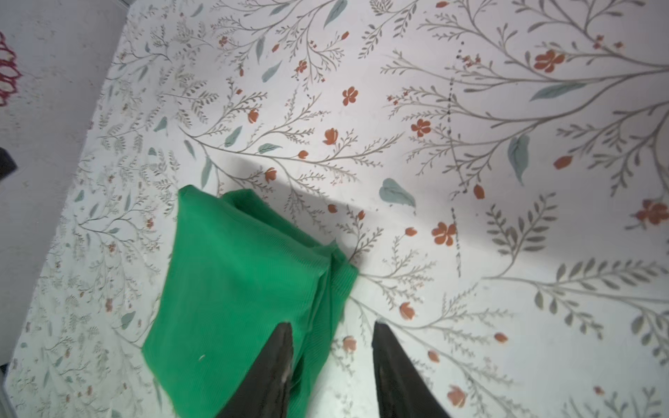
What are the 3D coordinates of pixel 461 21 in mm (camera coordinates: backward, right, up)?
(-189, 103, 143)

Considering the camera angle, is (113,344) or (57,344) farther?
(57,344)

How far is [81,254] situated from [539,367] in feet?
1.91

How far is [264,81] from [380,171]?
0.17 meters

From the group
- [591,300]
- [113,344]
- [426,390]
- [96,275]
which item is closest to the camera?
[426,390]

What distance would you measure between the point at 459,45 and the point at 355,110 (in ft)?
0.31

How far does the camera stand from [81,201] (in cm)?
40.1

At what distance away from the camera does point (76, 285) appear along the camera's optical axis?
37.1 centimetres

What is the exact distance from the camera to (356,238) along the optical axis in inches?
7.90

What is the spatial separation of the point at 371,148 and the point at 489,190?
0.306 feet

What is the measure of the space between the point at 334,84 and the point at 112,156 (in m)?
0.40

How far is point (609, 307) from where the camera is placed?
0.14 meters

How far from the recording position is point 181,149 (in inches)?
12.24

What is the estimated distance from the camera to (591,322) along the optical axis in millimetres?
139

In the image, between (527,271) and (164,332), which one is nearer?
(527,271)

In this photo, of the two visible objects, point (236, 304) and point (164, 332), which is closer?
point (236, 304)

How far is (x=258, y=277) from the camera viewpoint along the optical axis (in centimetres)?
17.4

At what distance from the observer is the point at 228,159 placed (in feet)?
0.90

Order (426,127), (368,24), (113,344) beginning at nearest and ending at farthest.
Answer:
(426,127)
(368,24)
(113,344)

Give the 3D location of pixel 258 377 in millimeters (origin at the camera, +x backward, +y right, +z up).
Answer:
(-67, -21, -44)

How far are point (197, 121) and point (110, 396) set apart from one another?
1.139 ft

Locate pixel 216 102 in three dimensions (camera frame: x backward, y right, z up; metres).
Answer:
(-0.296, -0.151, 0.127)

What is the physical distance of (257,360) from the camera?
7.4 cm
